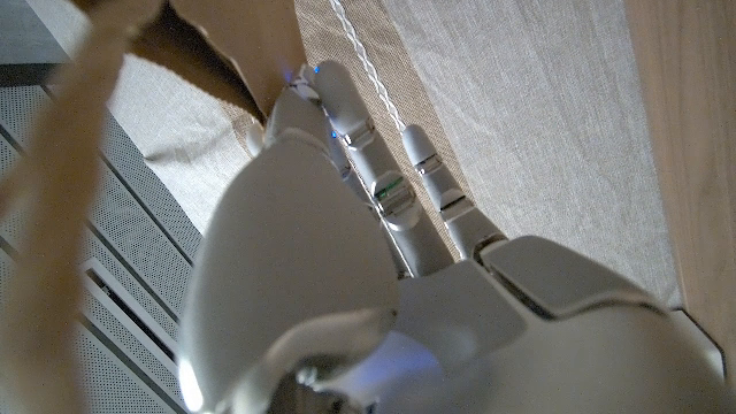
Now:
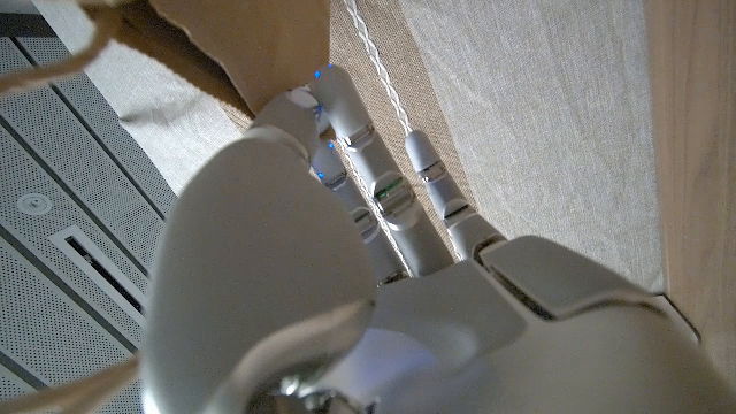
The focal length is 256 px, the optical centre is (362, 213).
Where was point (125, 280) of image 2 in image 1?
[141, 310]
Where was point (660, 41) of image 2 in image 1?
[650, 73]
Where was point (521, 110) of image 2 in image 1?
[524, 138]
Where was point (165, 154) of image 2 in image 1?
[186, 189]
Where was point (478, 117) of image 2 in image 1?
[484, 145]
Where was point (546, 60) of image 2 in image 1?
[545, 92]
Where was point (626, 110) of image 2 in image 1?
[625, 134]
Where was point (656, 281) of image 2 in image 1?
[672, 296]
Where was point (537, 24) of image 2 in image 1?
[534, 61]
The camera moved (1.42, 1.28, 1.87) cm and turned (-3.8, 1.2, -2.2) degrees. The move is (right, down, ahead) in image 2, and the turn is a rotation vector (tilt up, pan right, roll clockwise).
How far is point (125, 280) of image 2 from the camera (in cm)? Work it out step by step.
Match in image 1: (141, 310)
Lens distortion: small, but non-square pixels can throw off triangulation
Estimated depth ≈ 103.6 cm
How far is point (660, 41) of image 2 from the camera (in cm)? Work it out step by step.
Match in image 1: (650, 73)
Lens distortion: small, but non-square pixels can throw off triangulation
Estimated depth ≈ 26.5 cm
